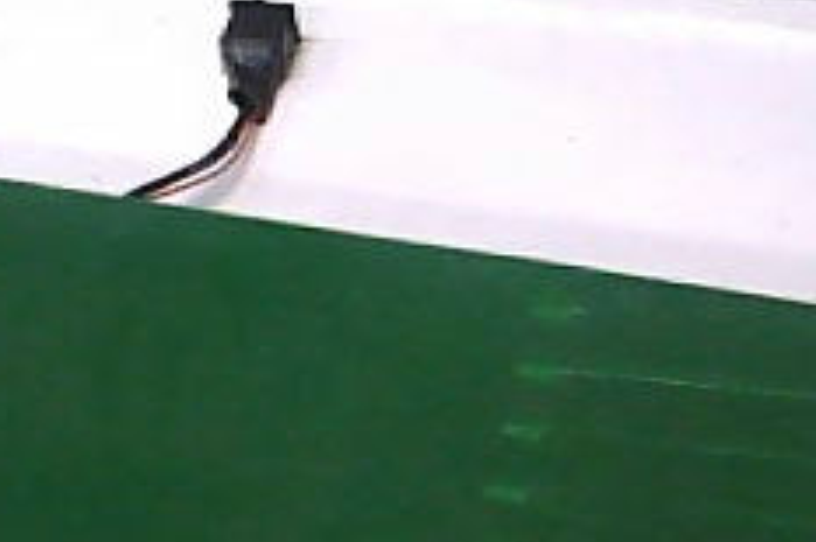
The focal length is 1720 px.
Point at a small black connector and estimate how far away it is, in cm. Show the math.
Position in the image: (257, 36)
Endpoints: (260, 1), (260, 120)
Apparent size = 120 - 1 = 119 px
Real size ≈ 3.7 cm
Distance = focal length * real size / apparent size = 1720 * 3.7 / 119 = 53.5 cm
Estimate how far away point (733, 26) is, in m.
0.51
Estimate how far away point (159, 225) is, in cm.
38.7
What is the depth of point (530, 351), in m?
0.36
